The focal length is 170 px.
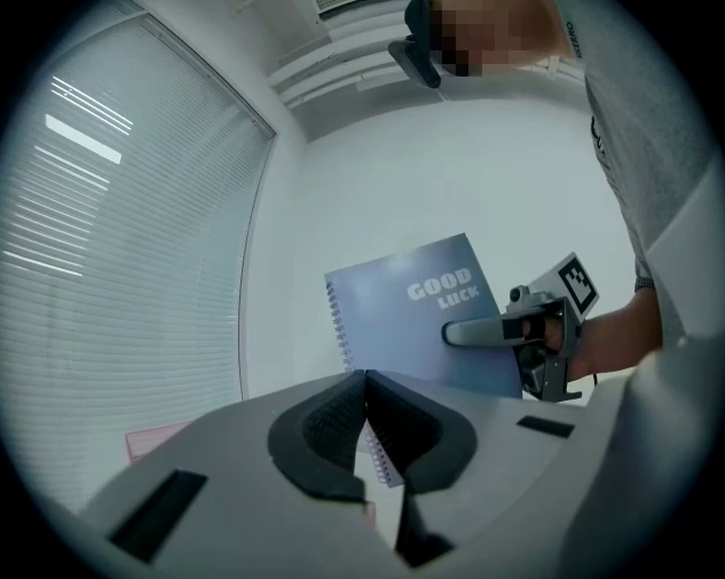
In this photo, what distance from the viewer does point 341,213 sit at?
0.879 meters

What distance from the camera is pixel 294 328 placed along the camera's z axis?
32.44 inches

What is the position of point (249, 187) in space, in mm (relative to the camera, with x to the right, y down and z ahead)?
(-526, -475, 644)

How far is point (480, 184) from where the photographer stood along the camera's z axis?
2.088 ft

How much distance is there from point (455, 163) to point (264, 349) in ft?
4.153

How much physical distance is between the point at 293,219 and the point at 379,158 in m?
0.626

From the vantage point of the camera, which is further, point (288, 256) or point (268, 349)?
point (288, 256)

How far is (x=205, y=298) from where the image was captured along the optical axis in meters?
0.462

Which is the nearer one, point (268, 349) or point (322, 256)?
point (268, 349)

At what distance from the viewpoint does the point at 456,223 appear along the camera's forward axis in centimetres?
65.7

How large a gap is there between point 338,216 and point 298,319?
22.79 inches

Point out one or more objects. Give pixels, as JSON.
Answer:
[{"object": "wire binding", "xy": [338, 323]}]

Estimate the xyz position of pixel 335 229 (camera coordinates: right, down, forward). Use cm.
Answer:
(-14.4, -31.6, 87.0)

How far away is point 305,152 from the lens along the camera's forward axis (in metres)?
1.067

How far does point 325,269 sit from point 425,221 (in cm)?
51.7

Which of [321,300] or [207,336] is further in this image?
[321,300]

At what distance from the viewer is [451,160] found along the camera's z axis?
704 millimetres

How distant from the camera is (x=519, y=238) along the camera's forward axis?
550 mm
